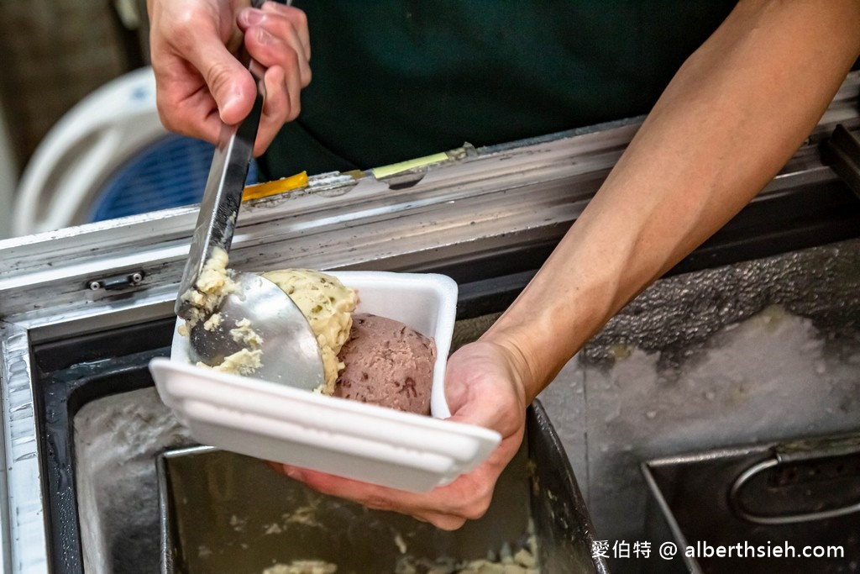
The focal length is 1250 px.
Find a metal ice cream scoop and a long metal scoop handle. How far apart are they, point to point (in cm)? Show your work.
Metal ice cream scoop: at (259, 334), depth ≈ 66.6 cm
Long metal scoop handle: at (222, 190), depth ≈ 67.2 cm
Offset in the image plane ≈ 8.0 cm
Depth offset = 67.2 - 66.6 = 0.6 cm
Distance = sqrt(offset in the image plane^2 + depth offset^2) = sqrt(8.0^2 + 0.6^2) = 8.0 cm
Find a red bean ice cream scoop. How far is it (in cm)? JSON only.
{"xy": [387, 365], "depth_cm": 69.9}
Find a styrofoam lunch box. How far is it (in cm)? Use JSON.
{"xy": [338, 418], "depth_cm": 56.5}
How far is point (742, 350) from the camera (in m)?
0.868
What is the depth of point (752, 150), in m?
0.776
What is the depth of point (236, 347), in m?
0.666
